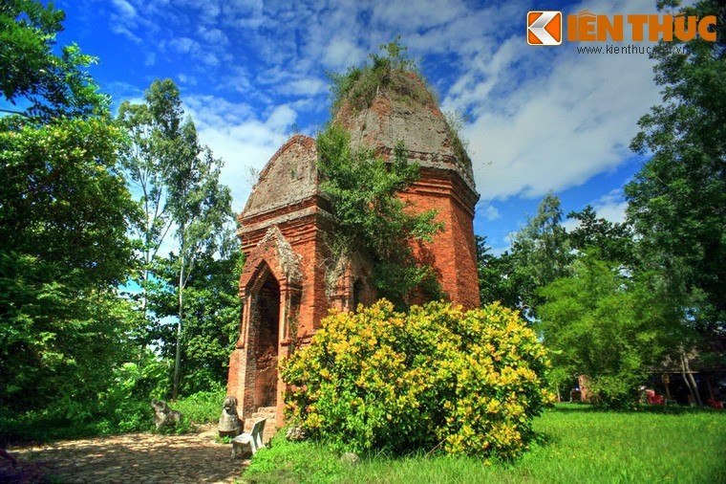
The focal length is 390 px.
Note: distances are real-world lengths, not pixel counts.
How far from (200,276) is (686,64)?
21719mm

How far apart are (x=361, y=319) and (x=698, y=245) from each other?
1396 centimetres

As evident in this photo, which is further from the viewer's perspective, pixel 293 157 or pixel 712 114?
pixel 712 114

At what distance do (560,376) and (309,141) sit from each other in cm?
1188

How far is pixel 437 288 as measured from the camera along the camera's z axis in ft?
31.2

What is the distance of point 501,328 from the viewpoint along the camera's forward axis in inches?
248

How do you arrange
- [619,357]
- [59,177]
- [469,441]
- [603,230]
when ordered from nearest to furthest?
[469,441], [59,177], [619,357], [603,230]

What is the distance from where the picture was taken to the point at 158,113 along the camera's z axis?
19.8 m

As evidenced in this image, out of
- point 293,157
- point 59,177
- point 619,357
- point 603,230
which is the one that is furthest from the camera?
point 603,230

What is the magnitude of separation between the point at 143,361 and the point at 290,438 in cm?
1133

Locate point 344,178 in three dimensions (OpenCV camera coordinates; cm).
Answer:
(-42, -144, 890)

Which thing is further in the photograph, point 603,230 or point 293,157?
point 603,230

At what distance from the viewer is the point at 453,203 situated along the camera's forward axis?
35.8 feet

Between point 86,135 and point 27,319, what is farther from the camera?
point 86,135

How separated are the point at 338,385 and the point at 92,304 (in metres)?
5.68

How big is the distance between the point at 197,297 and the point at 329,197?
10.8 meters

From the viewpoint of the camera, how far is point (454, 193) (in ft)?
35.9

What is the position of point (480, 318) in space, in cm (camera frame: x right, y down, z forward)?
(195, 126, 648)

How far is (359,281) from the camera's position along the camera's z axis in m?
8.62

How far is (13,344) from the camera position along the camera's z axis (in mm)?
6590

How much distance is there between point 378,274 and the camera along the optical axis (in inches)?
355

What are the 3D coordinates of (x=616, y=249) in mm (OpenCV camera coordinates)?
(16119, 455, 24891)

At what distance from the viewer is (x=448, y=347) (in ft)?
19.7
